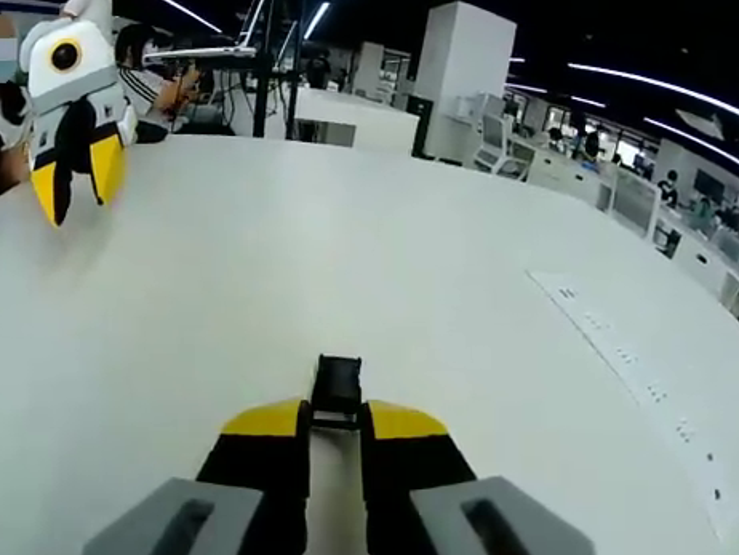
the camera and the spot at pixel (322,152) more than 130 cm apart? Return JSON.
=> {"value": false}
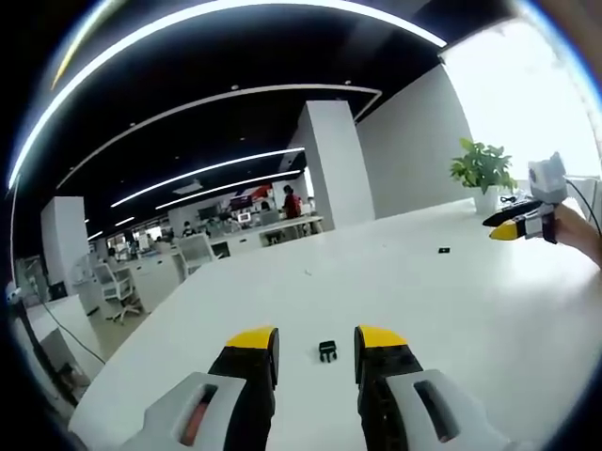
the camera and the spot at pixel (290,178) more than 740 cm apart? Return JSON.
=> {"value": false}
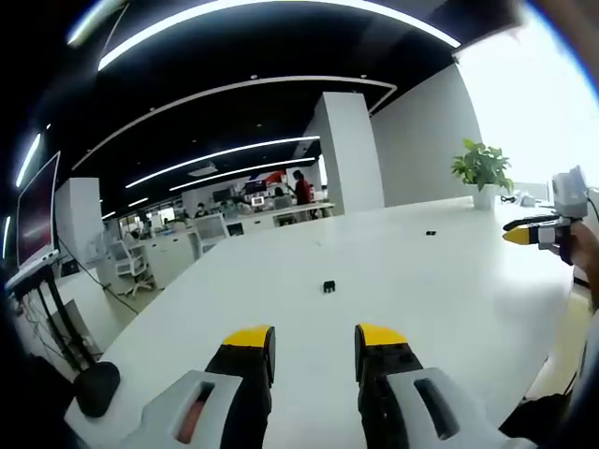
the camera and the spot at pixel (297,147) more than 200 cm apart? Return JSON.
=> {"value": true}
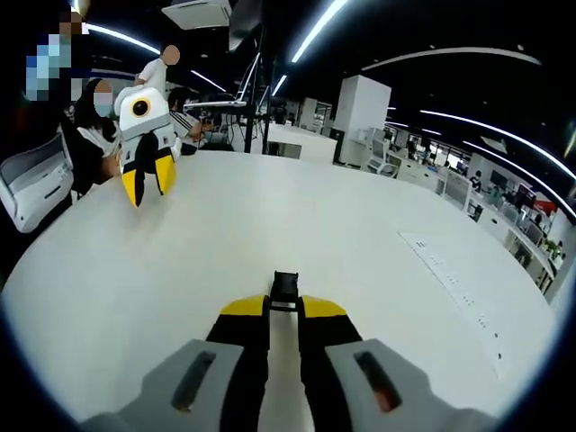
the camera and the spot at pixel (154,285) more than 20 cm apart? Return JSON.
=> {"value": false}
